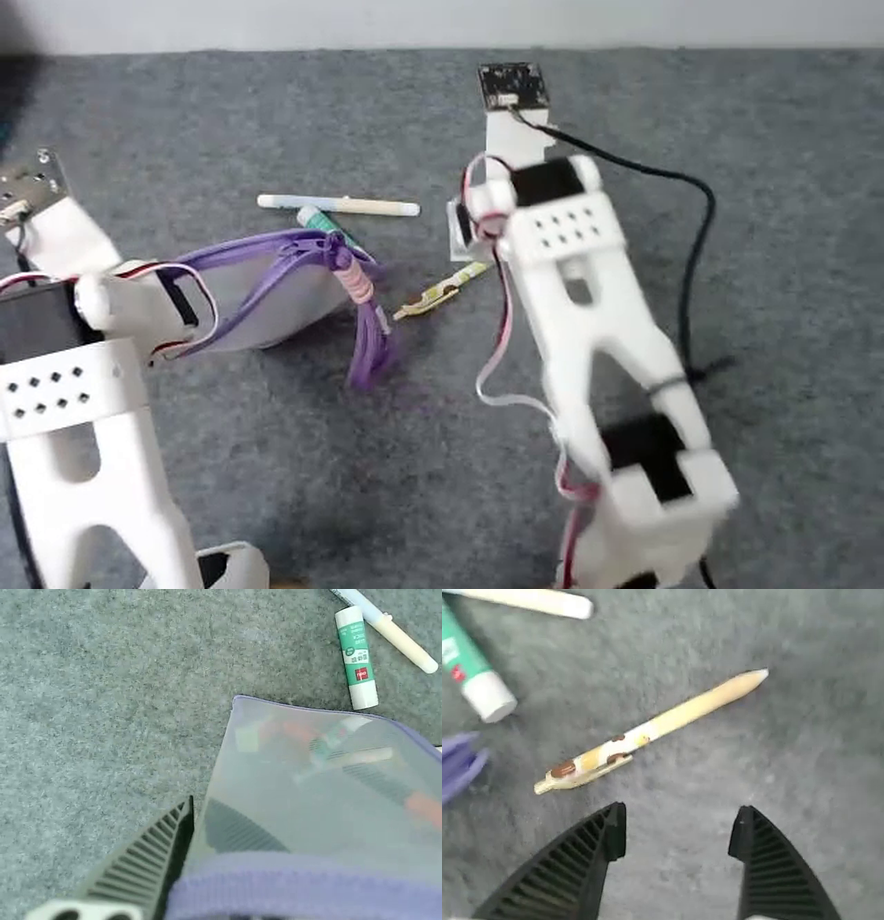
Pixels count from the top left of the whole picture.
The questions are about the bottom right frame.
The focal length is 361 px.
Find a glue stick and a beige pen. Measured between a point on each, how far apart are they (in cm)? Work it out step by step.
Glue stick: at (456, 652), depth ≈ 20.3 cm
Beige pen: at (649, 729), depth ≈ 20.0 cm
Difference across the image ≈ 11.6 cm
Depth difference = 20.3 − 20.0 = 0.3 cm
Distance = √(difference across the image² + depth difference²) = √(11.6² + 0.3²) = 11.6 cm
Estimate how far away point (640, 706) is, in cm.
20.3
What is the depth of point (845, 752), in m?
0.195
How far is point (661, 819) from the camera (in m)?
0.206
